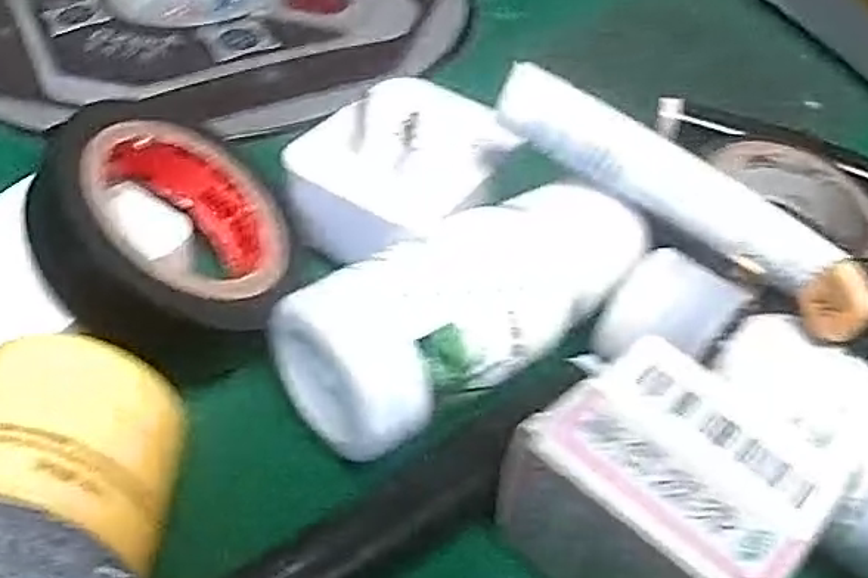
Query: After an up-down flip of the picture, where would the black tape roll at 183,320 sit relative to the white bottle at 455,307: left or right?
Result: Left.
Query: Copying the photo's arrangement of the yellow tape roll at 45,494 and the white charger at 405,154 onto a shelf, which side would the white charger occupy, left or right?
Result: Right.
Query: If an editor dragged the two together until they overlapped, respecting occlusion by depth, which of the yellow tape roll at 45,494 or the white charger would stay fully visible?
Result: The yellow tape roll.
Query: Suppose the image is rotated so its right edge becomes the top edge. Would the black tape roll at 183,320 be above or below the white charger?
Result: Below.
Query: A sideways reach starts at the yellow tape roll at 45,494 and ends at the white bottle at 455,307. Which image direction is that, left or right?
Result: Right.
